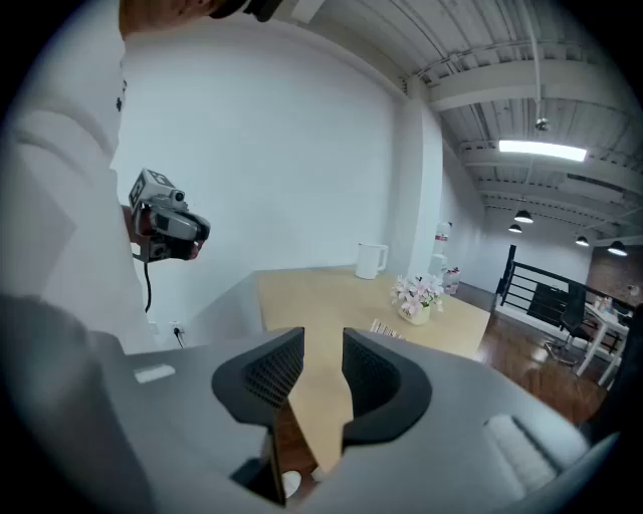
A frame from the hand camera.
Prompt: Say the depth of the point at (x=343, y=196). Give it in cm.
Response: About 110.5 cm

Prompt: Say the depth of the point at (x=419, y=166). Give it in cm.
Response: About 114.0 cm

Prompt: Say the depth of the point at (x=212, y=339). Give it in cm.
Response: About 89.8 cm

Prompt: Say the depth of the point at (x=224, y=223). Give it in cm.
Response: About 79.3 cm

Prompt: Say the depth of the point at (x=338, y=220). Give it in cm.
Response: About 113.4 cm

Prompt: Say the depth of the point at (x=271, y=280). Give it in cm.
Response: About 83.6 cm

